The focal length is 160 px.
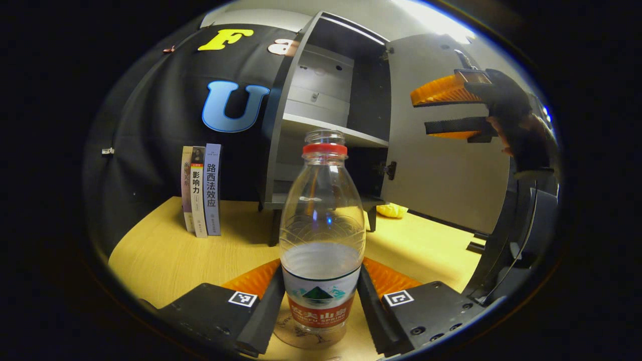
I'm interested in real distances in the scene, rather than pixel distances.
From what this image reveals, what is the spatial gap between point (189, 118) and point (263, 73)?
44.2 centimetres

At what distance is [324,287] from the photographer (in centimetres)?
8.5

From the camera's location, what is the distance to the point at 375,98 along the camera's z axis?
525 mm

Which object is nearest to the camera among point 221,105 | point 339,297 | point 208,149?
point 339,297

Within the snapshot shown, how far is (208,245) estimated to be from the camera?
0.996 feet

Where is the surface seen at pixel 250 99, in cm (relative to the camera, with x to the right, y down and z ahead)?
(-32.0, -44.0, 61.0)

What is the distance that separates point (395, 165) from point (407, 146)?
7.6 cm

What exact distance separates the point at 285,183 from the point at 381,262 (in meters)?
0.42

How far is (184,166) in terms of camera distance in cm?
28.2

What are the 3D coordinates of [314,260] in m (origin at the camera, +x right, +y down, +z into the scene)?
(-0.003, 0.055, 0.088)

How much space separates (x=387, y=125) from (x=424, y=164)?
0.21 meters

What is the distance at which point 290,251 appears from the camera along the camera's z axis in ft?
0.31

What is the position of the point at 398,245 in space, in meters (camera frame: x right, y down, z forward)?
(0.256, 0.231, 0.430)

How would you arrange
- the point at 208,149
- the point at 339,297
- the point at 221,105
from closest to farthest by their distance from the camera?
the point at 339,297, the point at 208,149, the point at 221,105

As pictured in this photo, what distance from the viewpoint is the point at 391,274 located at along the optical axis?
3.64 inches

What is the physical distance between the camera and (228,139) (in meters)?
0.61

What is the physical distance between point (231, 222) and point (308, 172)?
0.48 meters

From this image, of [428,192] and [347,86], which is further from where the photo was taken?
[347,86]

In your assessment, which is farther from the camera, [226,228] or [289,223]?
[226,228]

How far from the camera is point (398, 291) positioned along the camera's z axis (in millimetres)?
70

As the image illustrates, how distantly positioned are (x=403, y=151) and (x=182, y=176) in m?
0.60

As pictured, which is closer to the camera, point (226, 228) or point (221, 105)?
point (226, 228)

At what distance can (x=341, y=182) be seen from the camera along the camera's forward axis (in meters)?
0.10
